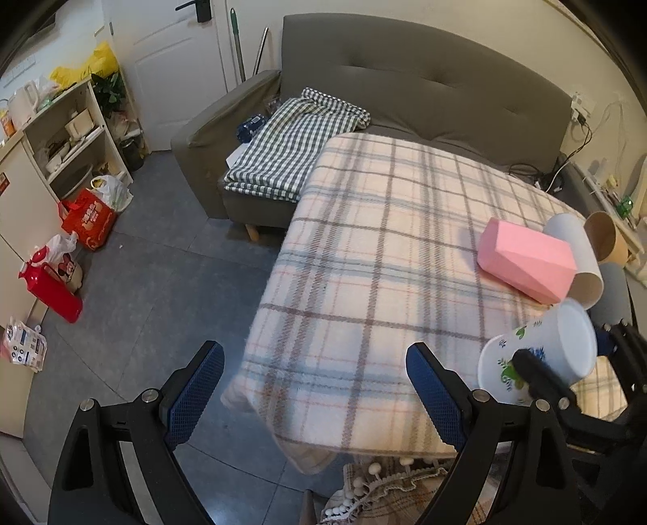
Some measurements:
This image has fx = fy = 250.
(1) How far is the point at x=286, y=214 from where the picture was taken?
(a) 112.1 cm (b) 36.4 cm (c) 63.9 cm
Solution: c
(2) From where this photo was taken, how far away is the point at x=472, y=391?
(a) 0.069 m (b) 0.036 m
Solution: a
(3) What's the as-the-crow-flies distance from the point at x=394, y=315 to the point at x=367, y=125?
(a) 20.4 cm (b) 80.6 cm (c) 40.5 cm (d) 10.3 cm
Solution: b
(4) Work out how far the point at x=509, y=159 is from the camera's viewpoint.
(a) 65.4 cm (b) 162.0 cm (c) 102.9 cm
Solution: a
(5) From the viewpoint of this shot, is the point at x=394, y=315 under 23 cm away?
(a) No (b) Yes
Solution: b
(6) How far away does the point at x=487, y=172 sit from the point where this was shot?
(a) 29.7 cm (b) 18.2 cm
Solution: a
